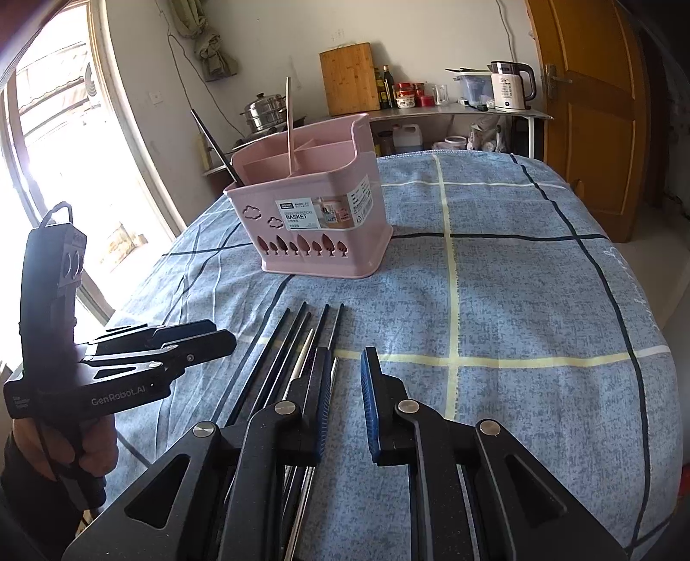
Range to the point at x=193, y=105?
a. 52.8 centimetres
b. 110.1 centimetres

b

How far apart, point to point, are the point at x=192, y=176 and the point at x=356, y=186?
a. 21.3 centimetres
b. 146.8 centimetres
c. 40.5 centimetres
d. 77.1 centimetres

b

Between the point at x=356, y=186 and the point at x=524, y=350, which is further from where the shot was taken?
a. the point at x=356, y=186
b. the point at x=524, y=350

a

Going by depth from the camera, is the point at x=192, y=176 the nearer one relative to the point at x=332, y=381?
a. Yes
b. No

b

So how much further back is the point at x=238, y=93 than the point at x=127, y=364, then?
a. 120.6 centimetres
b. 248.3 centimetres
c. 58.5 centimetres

a

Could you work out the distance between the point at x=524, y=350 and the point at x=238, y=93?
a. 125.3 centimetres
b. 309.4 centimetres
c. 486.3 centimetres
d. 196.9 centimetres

d

